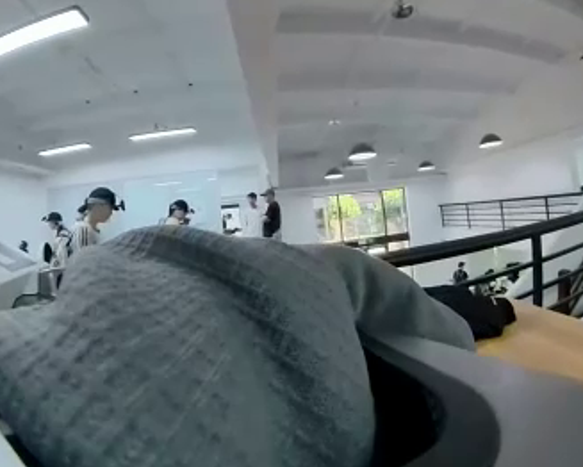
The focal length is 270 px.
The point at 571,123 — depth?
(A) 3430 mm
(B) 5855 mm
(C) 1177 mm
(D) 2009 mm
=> A
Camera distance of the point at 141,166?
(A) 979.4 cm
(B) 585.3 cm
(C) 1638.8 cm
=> B
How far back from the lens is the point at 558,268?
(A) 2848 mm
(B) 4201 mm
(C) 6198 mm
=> A
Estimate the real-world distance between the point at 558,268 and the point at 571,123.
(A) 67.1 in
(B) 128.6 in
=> B
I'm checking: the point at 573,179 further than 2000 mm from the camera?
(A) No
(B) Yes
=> B
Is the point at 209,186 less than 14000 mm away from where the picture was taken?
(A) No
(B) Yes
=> B
